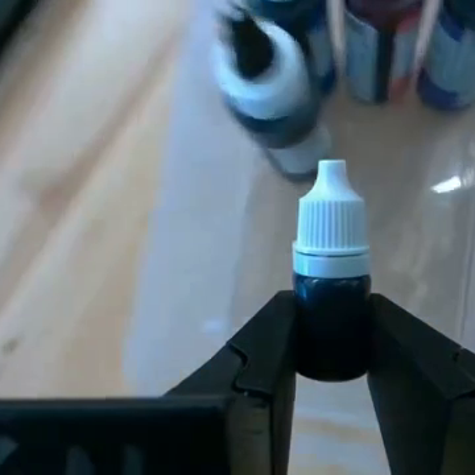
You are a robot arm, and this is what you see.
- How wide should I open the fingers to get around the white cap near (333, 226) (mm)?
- Looks like 15 millimeters.
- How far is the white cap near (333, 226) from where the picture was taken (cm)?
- About 9.3 centimeters.
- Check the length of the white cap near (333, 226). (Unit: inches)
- 1.1 inches or so.
